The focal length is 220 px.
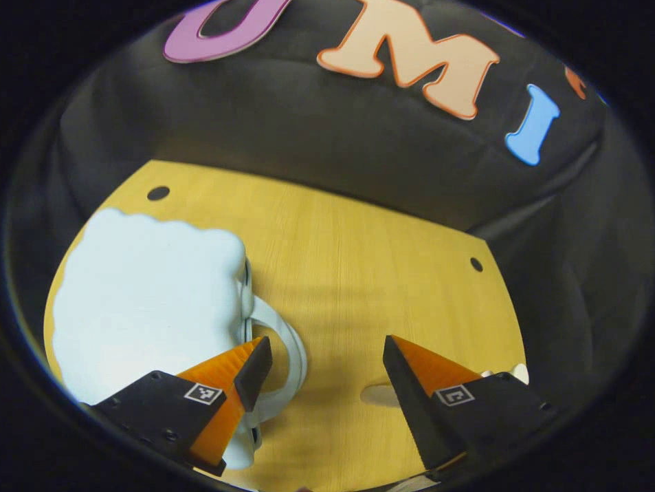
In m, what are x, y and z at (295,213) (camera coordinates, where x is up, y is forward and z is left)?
(0.077, 0.452, 0.066)

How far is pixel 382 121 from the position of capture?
0.359m

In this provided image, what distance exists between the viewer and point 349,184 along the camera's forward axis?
1.636 feet

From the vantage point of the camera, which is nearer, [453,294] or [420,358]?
[420,358]

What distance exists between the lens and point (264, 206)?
17.39 inches

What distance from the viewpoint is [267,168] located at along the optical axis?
1.550ft

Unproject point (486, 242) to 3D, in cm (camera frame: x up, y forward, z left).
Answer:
(1.7, 63.6, -56.8)

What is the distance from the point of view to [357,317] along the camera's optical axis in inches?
13.09

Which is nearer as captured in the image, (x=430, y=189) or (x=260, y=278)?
(x=260, y=278)

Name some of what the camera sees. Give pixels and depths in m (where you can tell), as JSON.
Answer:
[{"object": "wooden table", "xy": [373, 272], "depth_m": 0.406}, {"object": "flat pale disc", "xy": [381, 395]}, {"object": "pale blue suitcase", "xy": [146, 300]}]

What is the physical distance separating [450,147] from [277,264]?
1.484ft

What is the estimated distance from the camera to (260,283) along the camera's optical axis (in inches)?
12.90

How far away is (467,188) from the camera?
0.463 m

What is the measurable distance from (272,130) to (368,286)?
40.0 cm

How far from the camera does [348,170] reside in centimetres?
46.8

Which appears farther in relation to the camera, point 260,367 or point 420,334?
point 420,334

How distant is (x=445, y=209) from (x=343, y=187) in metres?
0.292

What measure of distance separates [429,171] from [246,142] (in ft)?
1.377
